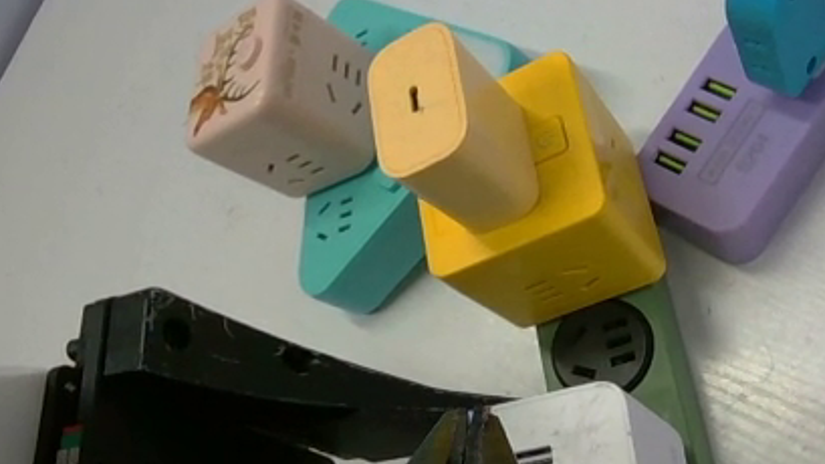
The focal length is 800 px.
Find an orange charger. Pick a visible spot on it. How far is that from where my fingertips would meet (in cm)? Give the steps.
Where the fingertips would meet: pixel (469, 433), depth ~ 14.9 cm
Orange charger: pixel (454, 128), depth ~ 19.6 cm
Forward = object depth - fingertip depth = 19.6 - 14.9 = 4.7 cm
Right of the fingertips ~ -0.5 cm
Down from the fingertips ~ -7.0 cm
Straight-line distance = sqrt(forward**2 + right**2 + down**2) = sqrt(4.7**2 + (-0.5)**2 + (-7.0)**2) = 8.4 cm
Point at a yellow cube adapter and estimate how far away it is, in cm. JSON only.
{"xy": [573, 198], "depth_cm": 22.4}
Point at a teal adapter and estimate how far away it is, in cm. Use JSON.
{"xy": [358, 249], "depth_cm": 32.8}
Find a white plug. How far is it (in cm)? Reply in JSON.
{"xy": [600, 456], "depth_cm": 19.0}
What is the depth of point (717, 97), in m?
0.279
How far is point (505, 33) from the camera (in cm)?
37.0
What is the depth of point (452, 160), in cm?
19.9
